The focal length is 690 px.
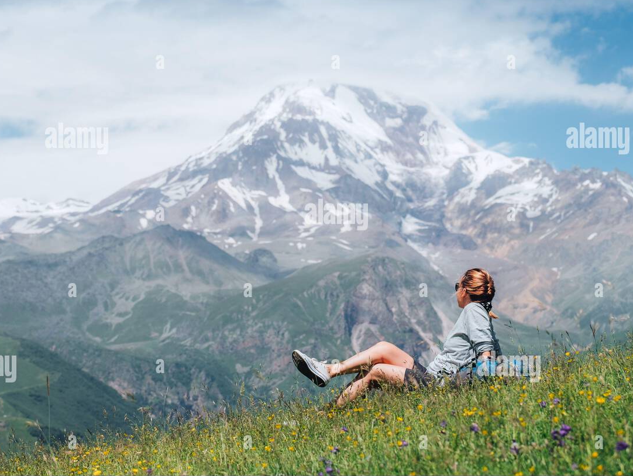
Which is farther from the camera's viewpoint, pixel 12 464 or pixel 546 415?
pixel 12 464

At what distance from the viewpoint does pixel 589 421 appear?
5.70 m

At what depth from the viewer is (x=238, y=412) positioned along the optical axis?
10.0 m

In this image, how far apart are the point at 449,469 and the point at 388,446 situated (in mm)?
963

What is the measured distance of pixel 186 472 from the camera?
6858 millimetres

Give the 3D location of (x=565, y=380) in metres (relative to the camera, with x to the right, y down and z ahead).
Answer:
(2.73, 1.57, 7.52)

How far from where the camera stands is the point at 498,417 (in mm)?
6505

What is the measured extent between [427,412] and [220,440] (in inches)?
101

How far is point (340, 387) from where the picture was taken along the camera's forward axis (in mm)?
10340

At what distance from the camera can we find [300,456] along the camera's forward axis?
22.1ft

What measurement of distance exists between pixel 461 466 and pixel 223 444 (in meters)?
3.11

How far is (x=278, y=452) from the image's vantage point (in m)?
7.11

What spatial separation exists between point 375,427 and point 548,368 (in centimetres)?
293

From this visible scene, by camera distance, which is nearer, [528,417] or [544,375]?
[528,417]

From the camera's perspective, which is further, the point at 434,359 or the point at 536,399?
the point at 434,359

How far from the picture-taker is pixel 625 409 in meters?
6.06

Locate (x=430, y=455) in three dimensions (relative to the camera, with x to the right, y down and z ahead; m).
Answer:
(0.97, 1.85, 5.86)

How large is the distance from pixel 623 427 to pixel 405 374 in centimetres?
414

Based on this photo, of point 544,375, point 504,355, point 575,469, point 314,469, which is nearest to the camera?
point 575,469

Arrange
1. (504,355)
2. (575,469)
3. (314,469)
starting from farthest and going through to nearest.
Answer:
(504,355), (314,469), (575,469)

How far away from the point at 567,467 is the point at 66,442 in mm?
9093

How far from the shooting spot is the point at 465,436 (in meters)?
6.16
